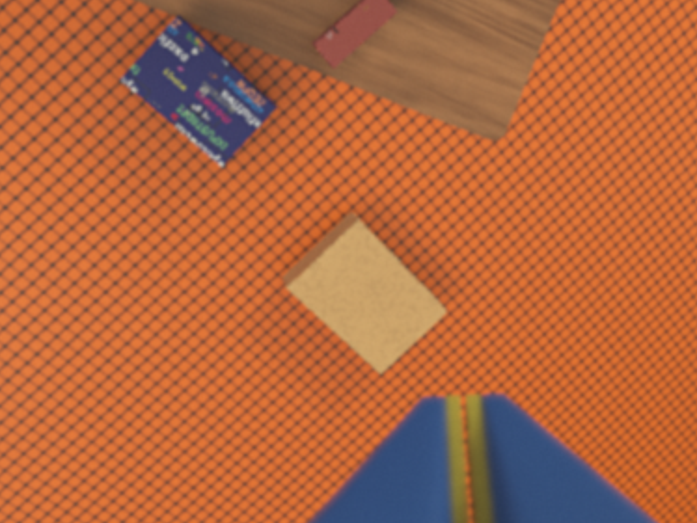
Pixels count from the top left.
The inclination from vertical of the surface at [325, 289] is 90°.
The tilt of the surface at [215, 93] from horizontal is 0°.
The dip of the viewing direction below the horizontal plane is 69°.
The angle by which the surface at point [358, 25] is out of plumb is 90°.
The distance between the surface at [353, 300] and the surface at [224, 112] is 0.16 m.
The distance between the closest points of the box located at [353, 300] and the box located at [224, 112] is 0.09 m.
